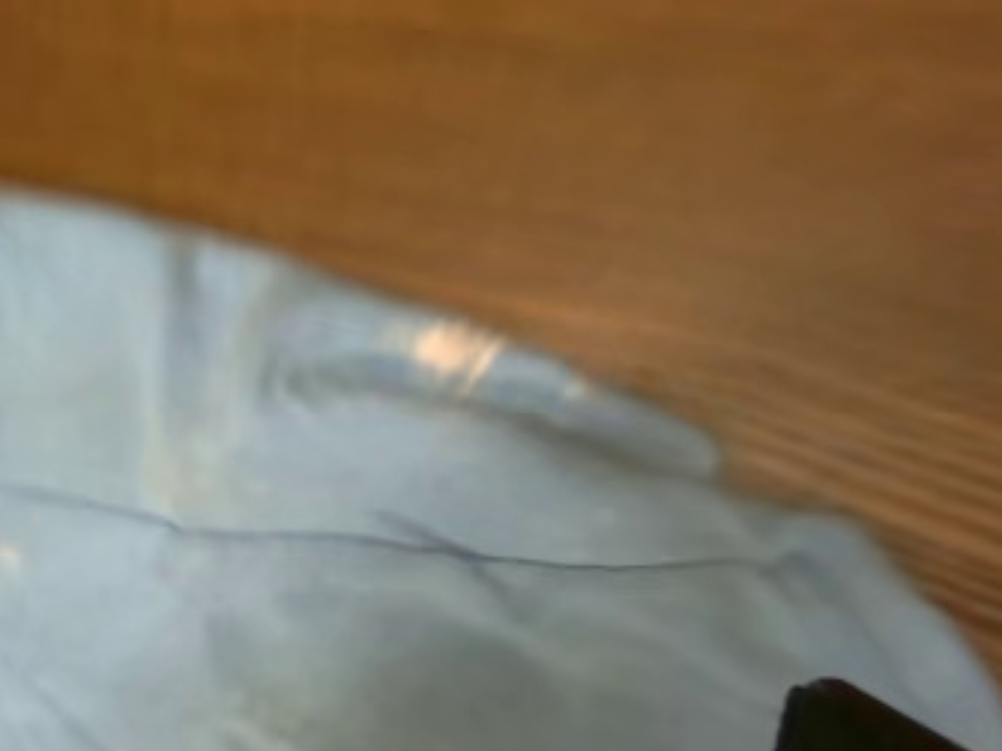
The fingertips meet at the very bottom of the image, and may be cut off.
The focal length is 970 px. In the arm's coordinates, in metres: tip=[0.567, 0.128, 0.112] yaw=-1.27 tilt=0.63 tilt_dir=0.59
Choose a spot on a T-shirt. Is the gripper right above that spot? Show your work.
T-shirt: at (357, 614)
Going straight down, the gripper lands at: (472, 633)
Error right in the picture: about -0.025 m
Error up in the picture: about 0.004 m
Picture right, in the arm's axes = (cos(yaw), sin(yaw)) = (cos(-1.27), sin(-1.27)) = (0.296, -0.955)
Picture up, in the arm's axes = (-sin(yaw), cos(yaw)) = (0.955, 0.296)
Move = error right * picture right + error up * picture up = -0.025 * (0.296, -0.955) + 0.004 * (0.955, 0.296) = (-0.004, 0.025) m
Target = tip + move = (0.567, 0.128) + (-0.004, 0.025) = (0.563, 0.153) m
Distance to move = sqrt((-0.004)^2 + 0.025^2) = 0.025 m
Lined up (within 0.02 m)? 0.025 >= 0.02, so no
